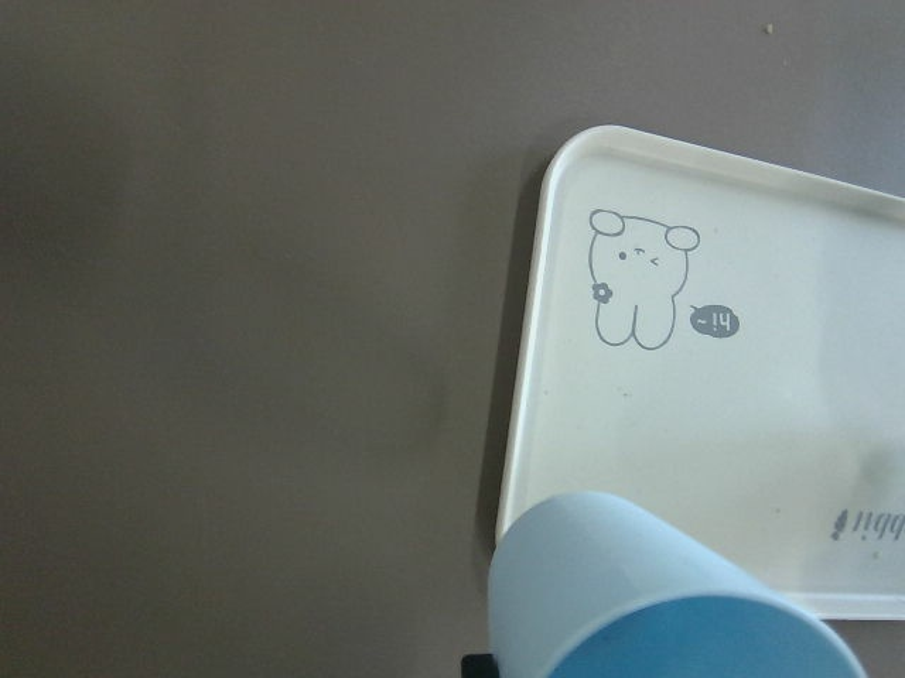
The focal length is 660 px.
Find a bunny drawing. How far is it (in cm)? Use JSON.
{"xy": [637, 276], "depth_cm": 31.5}
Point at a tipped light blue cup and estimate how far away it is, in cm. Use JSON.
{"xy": [637, 595], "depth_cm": 16.0}
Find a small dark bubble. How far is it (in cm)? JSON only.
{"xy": [716, 322], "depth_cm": 32.7}
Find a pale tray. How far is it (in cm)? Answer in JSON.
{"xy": [525, 425], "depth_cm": 29.7}
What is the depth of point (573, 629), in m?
0.149
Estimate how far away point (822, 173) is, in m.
0.348
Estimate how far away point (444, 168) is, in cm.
29.1
